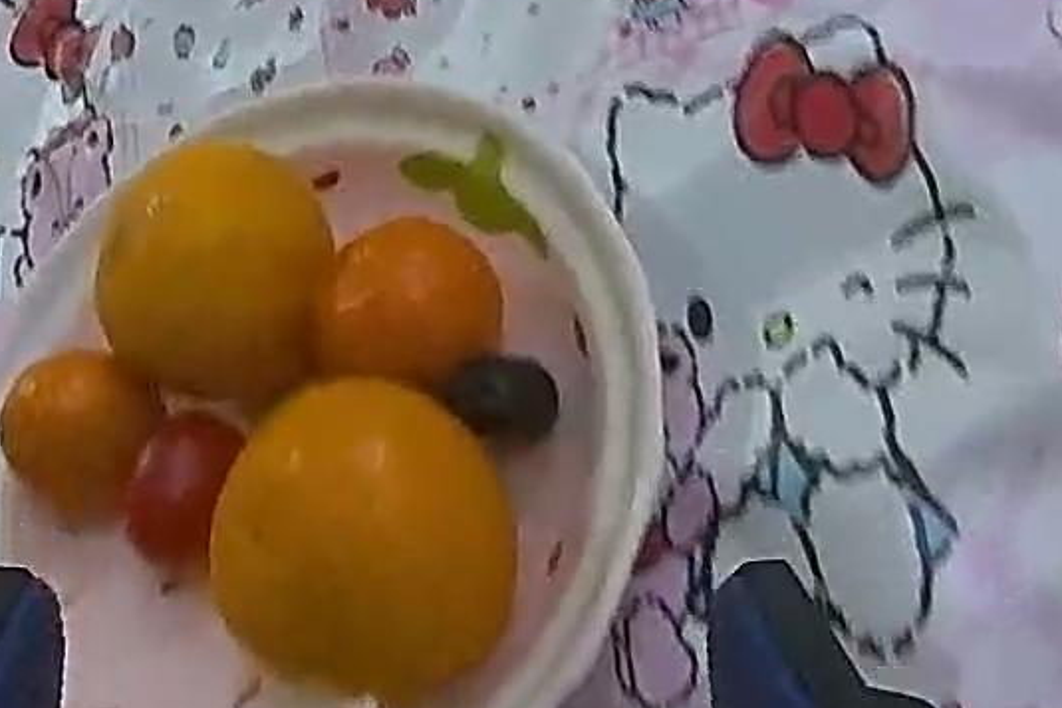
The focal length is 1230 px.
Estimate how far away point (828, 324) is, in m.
0.229
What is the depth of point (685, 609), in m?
0.228
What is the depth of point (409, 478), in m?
0.228
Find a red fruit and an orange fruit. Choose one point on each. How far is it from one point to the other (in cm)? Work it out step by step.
Red fruit: pixel (185, 463), depth ≈ 28.5 cm
Orange fruit: pixel (360, 526), depth ≈ 22.3 cm
Difference across the image ≈ 4.3 cm
Depth difference = 28.5 - 22.3 = 6.2 cm
Straight-line distance = √(difference across the image² + depth difference²) = √(4.3² + 6.2²) = 7.5 cm
